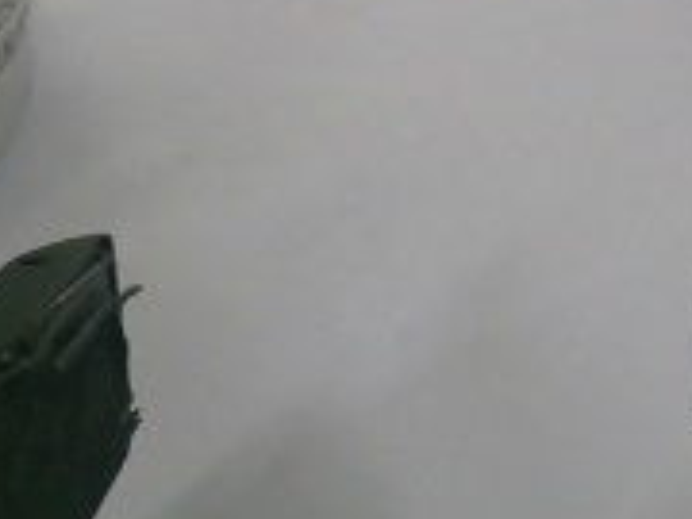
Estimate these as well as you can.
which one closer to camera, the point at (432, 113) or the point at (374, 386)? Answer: The point at (374, 386)
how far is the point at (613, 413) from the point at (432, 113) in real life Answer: 3 inches
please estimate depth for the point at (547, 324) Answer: 6 inches
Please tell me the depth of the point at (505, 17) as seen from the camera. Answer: 8 inches
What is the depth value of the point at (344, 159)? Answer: 7 inches
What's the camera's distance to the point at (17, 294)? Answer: 3 inches
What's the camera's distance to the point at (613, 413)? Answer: 6 inches
